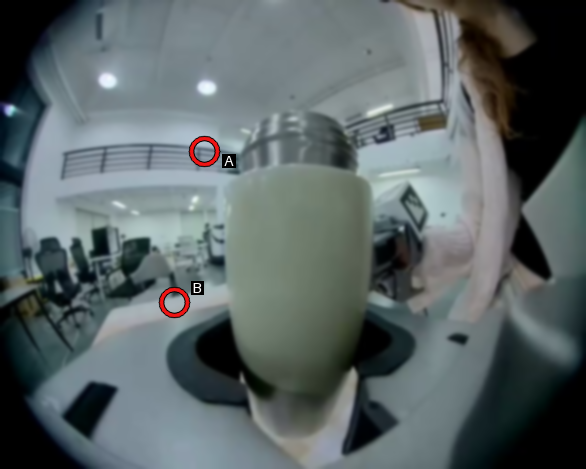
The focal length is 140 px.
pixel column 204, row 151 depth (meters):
3.74
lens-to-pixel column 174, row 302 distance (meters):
0.39
